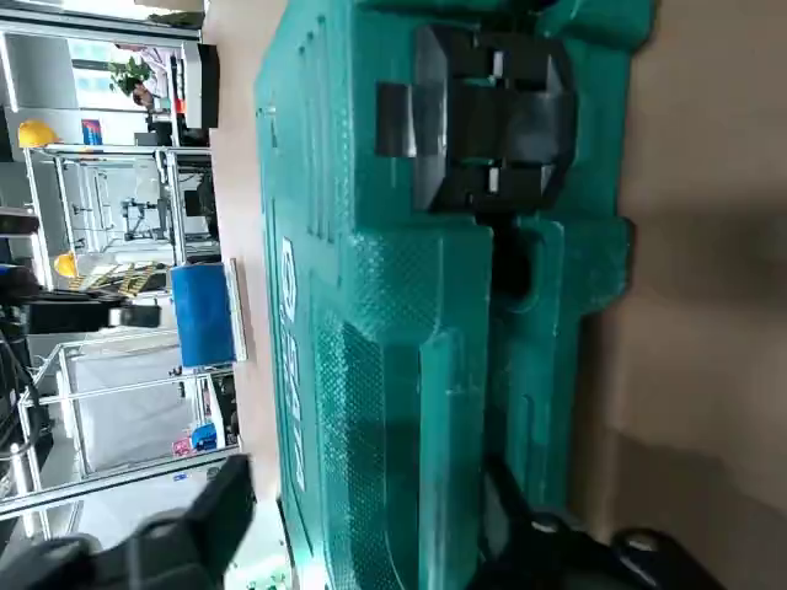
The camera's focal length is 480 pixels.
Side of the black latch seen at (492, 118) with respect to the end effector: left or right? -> right
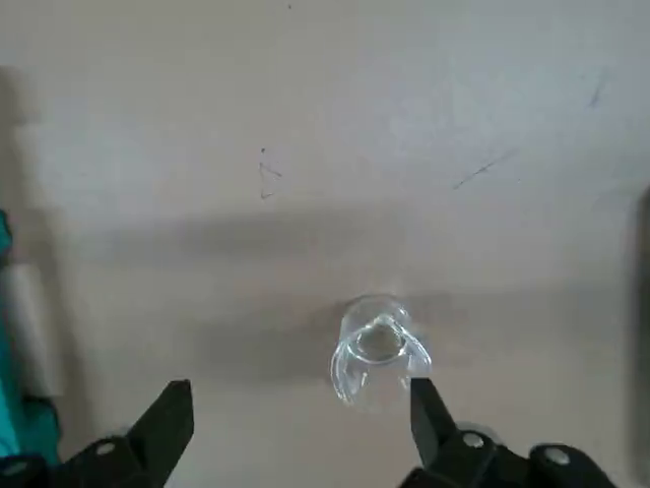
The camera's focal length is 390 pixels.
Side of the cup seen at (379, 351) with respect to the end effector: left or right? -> right
